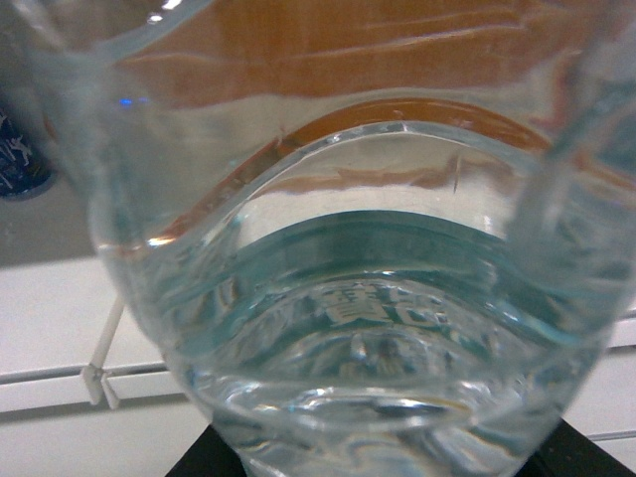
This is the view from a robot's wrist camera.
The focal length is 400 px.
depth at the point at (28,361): 32.6 cm
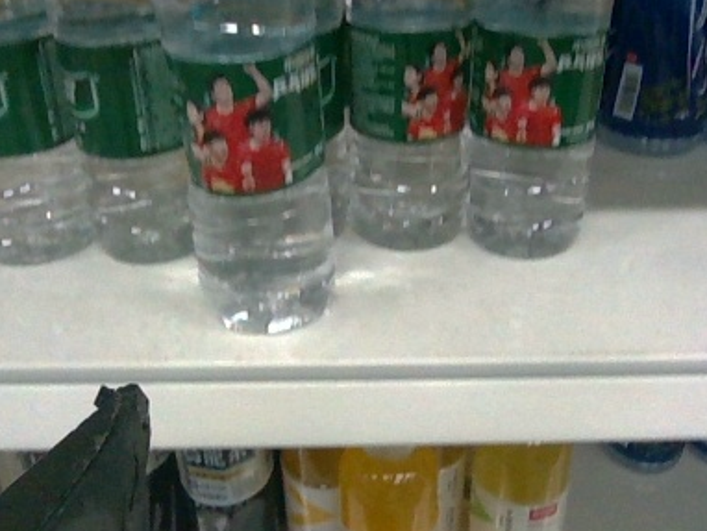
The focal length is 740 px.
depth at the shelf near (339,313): 34.2 cm
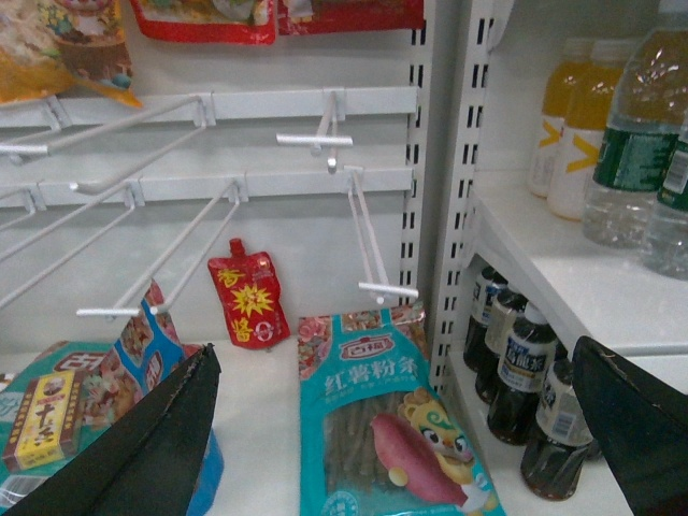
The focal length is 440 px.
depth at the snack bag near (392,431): 47.2 cm
